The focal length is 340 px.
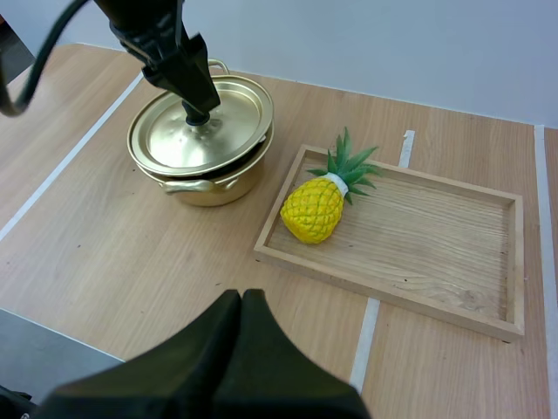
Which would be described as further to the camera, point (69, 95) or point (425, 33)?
point (69, 95)

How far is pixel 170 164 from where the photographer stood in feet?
1.182

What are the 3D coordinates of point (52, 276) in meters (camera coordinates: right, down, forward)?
(-0.258, 0.072, 0.380)

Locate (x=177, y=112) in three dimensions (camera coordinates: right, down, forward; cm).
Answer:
(-12.4, -11.9, 40.3)

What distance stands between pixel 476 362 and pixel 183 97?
362mm

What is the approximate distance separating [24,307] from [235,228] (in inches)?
9.46

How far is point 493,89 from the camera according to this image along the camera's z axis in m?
0.441

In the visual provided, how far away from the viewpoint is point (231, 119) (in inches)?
15.10

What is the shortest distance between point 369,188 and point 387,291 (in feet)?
0.435

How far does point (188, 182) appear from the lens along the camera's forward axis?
326 mm

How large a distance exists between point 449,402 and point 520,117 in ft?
1.259

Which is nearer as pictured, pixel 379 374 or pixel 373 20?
pixel 379 374

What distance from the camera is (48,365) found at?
2.894ft

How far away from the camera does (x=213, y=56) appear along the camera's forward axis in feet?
1.820

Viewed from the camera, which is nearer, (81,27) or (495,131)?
(495,131)

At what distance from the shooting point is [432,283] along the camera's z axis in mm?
342

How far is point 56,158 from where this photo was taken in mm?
480
